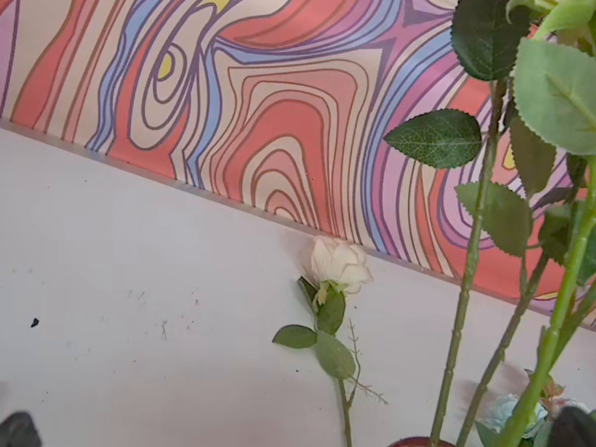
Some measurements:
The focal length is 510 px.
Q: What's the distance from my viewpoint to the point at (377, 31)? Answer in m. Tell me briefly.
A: Depth: 0.60m.
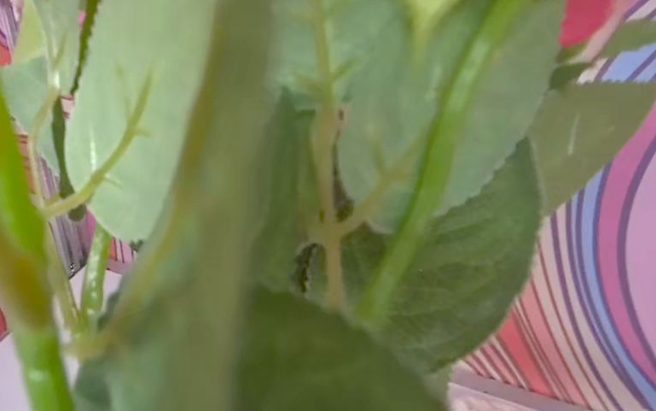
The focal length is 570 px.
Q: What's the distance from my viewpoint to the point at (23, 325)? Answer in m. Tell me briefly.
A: Depth: 0.06m.
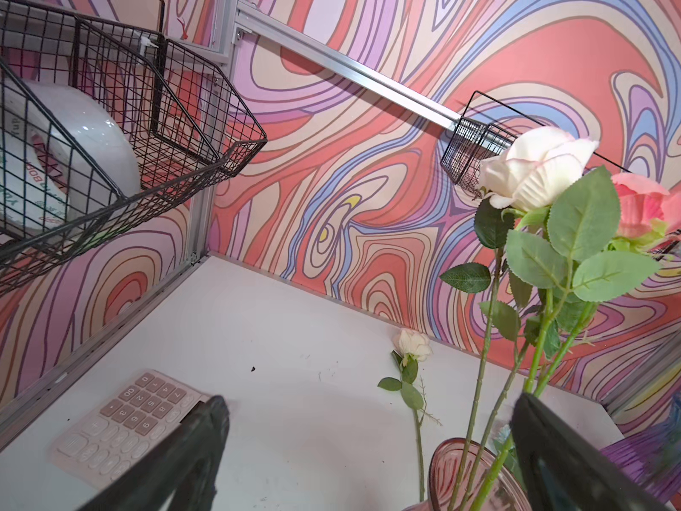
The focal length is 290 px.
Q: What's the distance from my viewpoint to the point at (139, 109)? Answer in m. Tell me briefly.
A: Depth: 0.40m.
